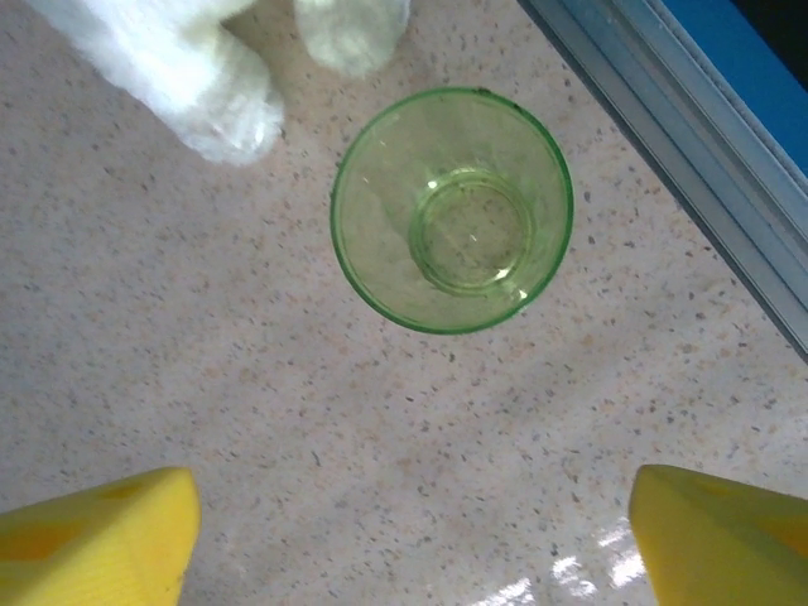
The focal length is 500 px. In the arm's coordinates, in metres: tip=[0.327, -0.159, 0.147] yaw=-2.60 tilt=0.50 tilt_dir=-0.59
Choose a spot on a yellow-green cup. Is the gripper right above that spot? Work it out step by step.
Yellow-green cup: at (453, 210)
Where the gripper would land: (479, 379)
Gap right in the picture ~ -0.011 m
Gap up in the picture ~ 0.078 m
Picture right, in the arm's axes = (cos(yaw), sin(yaw)) = (cos(-2.60), sin(-2.60)) = (-0.857, -0.516)
Picture up, in the arm's axes = (-sin(yaw), cos(yaw)) = (0.516, -0.857)
Move = gap right * picture right + gap up * picture up = -0.011 * (-0.857, -0.516) + 0.078 * (0.516, -0.857) = (0.050, -0.061) m
Goal = tip + move = (0.327, -0.159) + (0.050, -0.061) = (0.377, -0.220) m
Distance to move = sqrt(0.050**2 + (-0.061)**2) = 0.079 m
Lined up (within 0.02 m)? 0.079 >= 0.02, so no
